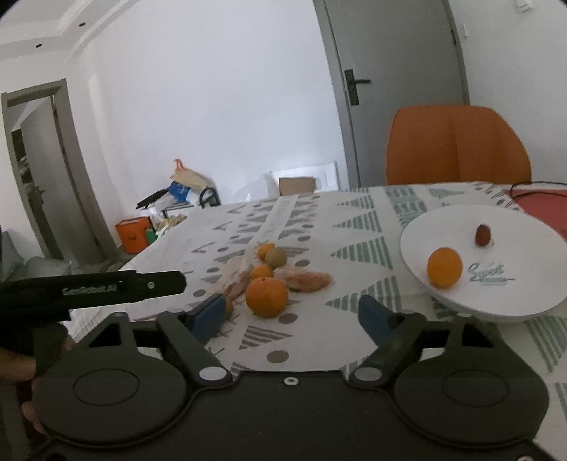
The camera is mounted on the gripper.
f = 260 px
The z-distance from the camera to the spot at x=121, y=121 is 1.895 metres.
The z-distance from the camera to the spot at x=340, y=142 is 1.625 metres.
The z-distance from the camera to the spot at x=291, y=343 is 0.218 metres.
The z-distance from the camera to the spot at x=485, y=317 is 0.156 metres.
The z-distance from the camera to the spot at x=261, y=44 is 1.415 metres.
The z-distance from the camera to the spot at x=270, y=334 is 0.232 metres.
